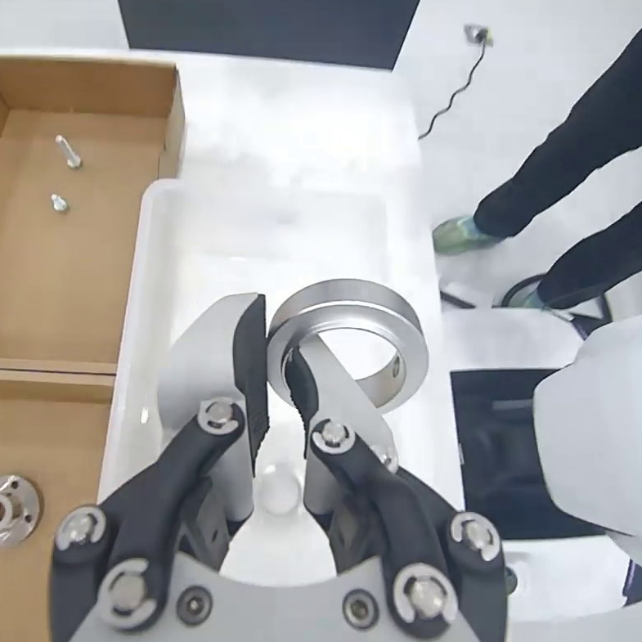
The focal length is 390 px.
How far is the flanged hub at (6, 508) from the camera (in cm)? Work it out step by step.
Actual size ~ 5.5 cm
Edge pixels: (3, 475), (11, 545)
Size in pixels = sqrt((11 - 3)**2 + (545 - 475)**2) = 70 px
Distance from the camera = focal length * actual size / size in pixels = 390 * 5.5 / 70 = 30.6 cm
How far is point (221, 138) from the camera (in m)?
0.45
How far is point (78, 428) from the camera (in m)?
0.34
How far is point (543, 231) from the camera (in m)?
1.32
